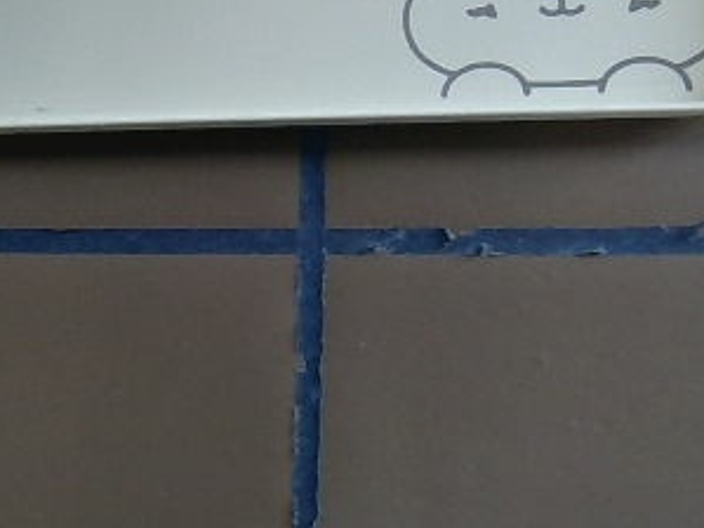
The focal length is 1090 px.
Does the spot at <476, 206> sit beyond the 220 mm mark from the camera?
yes

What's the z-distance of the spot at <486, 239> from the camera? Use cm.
It's 39.1 cm away.

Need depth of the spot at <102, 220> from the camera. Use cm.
It's about 40.6 cm away.

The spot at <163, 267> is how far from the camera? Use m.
Approximately 0.400 m.

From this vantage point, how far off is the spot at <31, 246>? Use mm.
Somewhere near 406 mm.

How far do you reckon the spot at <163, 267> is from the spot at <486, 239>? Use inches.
Estimated: 4.6 in.

